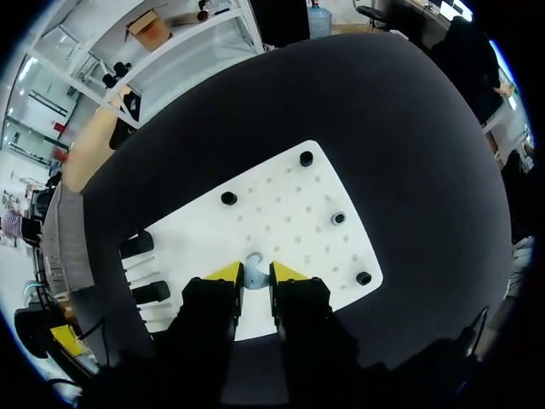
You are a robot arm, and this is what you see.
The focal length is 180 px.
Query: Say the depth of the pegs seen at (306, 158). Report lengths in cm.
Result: 15.6 cm
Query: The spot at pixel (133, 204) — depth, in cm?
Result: 21.1 cm
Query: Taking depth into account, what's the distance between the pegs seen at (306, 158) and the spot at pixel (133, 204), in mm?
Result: 236 mm
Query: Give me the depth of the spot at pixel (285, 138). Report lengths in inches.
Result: 7.1 in
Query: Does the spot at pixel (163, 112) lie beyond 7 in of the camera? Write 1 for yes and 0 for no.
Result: 1
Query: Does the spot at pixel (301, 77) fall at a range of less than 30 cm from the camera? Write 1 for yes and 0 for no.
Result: 1
